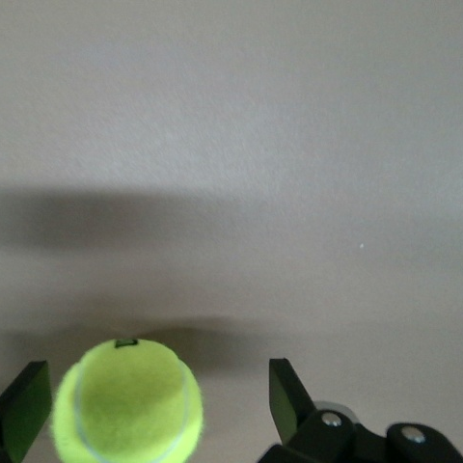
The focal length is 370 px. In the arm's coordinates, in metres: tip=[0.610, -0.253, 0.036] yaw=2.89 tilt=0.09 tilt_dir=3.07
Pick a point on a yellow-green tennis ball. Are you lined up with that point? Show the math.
Yellow-green tennis ball: pixel (127, 404)
Where the gripper would land: (159, 363)
Offset right in the picture ≈ -0.014 m
Offset up in the picture ≈ -0.011 m
Picture right, in the arm's axes = (cos(yaw), sin(yaw)) = (cos(2.89), sin(2.89)) = (-0.969, 0.249)
Picture up, in the arm's axes = (-sin(yaw), cos(yaw)) = (-0.249, -0.969)
Move = offset right × picture right + offset up × picture up = -0.014 × (-0.969, 0.249) + (-0.011) × (-0.249, -0.969) = (0.016, 0.007) m
Goal = tip + move = (0.610, -0.253) + (0.016, 0.007) = (0.626, -0.246) m
Distance to move = √(0.016² + 0.007²) = 0.017 m
Lined up (within 0.02 m)? 0.017 < 0.02, so yes
